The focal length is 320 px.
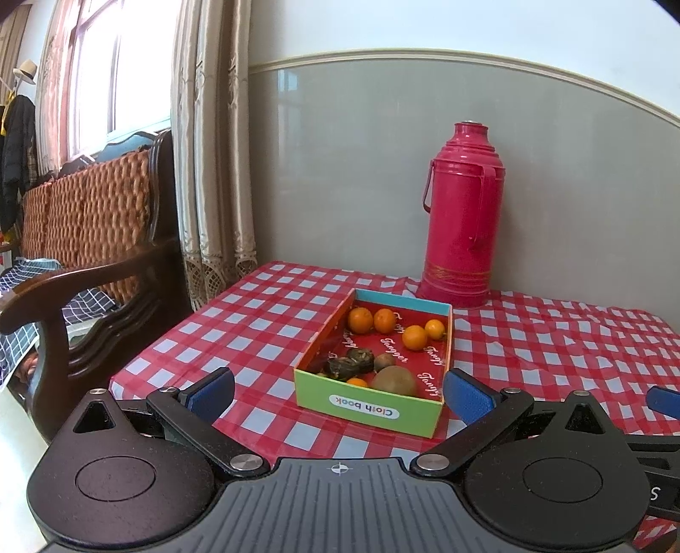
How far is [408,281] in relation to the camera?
27.65 inches

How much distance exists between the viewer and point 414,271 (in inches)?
30.08

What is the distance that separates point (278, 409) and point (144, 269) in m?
0.60

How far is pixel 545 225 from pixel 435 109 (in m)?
0.36

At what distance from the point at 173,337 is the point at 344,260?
471 mm

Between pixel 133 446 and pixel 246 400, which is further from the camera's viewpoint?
pixel 246 400

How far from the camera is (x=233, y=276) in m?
0.82

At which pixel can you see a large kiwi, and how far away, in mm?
(395, 380), 351 mm

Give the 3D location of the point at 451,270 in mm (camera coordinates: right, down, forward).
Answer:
(214, -46, 583)

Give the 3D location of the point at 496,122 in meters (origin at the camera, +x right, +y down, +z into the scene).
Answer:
(0.346, -0.381, 0.569)

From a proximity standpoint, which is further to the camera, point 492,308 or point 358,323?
point 492,308

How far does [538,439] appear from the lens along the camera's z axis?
0.201 feet

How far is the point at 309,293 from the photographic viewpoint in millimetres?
651

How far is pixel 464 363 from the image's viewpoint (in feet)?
1.46

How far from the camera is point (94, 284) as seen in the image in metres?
0.56

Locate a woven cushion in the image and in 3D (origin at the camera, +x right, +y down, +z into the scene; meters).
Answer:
[85,204], at (-0.970, -0.341, 0.882)

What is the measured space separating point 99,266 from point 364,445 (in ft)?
2.19

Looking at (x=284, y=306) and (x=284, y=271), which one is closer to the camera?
(x=284, y=306)

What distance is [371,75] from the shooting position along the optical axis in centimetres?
61.4
